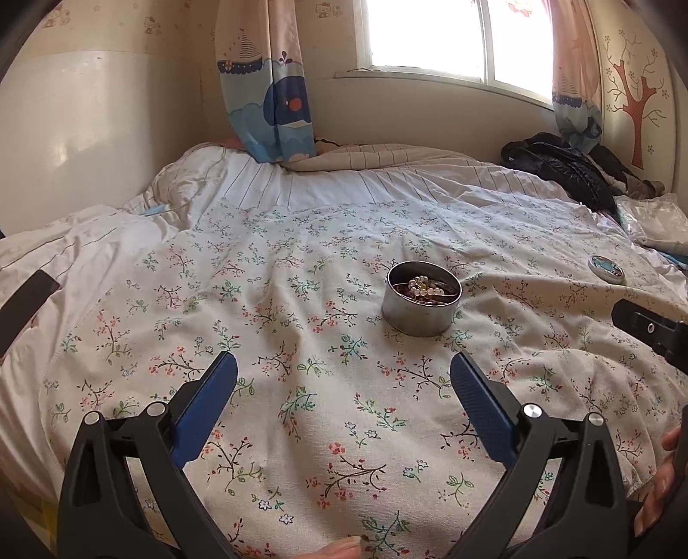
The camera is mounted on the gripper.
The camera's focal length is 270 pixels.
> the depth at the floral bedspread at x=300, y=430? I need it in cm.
18.2 centimeters
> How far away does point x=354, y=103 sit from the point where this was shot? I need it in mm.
988 millimeters
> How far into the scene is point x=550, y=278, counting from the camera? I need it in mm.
313 millimeters
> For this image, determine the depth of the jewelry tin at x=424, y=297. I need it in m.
0.317 meters
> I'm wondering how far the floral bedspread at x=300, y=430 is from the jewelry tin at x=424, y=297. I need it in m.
0.213 meters
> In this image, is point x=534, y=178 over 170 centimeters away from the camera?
no
